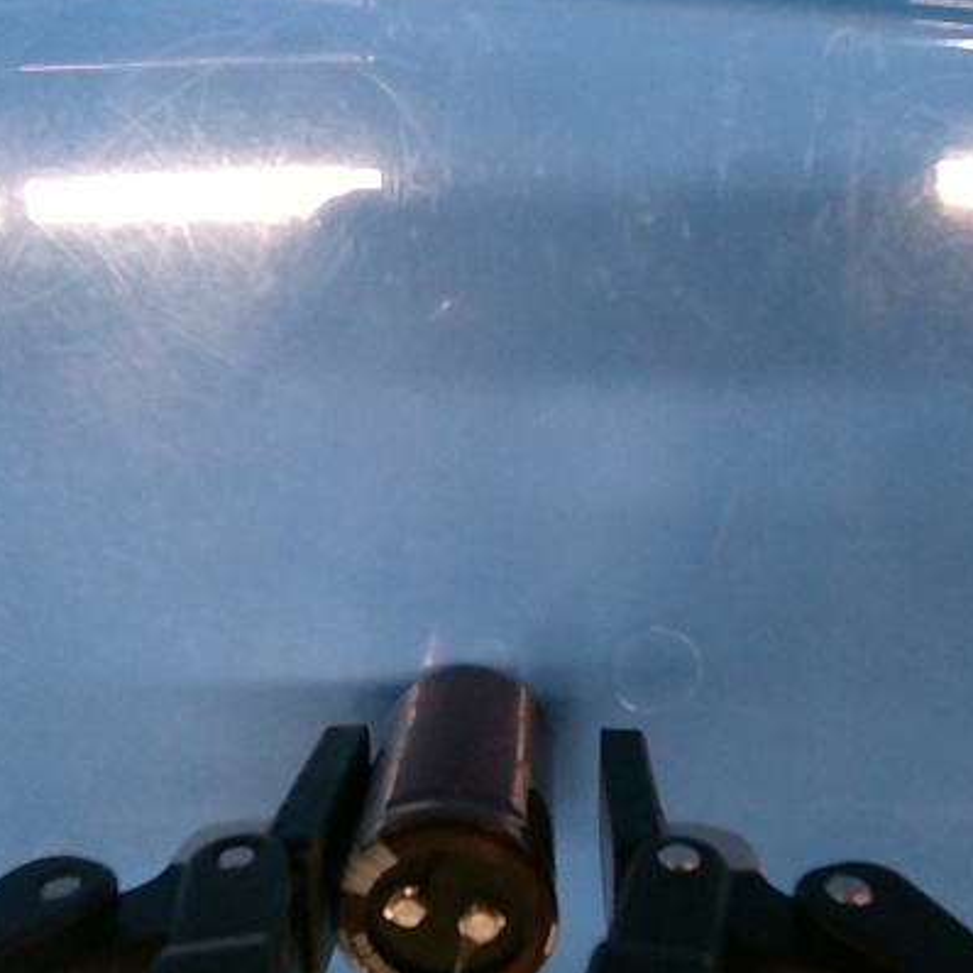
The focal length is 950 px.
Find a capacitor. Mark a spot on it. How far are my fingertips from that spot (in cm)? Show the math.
Where the fingertips would meet: pixel (481, 816), depth ~ 16.4 cm
Capacitor: pixel (448, 925), depth ~ 12.4 cm
Forward = object depth - fingertip depth = 12.4 - 16.4 = -4.0 cm
Right of the fingertips ~ -0.2 cm
Down from the fingertips ~ -0.1 cm
Distance = sqrt(forward**2 + right**2 + down**2) = sqrt((-4.0)**2 + (-0.2)**2 + (-0.1)**2) = 4.0 cm
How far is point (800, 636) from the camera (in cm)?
16.4
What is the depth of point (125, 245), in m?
0.147
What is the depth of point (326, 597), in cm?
16.1
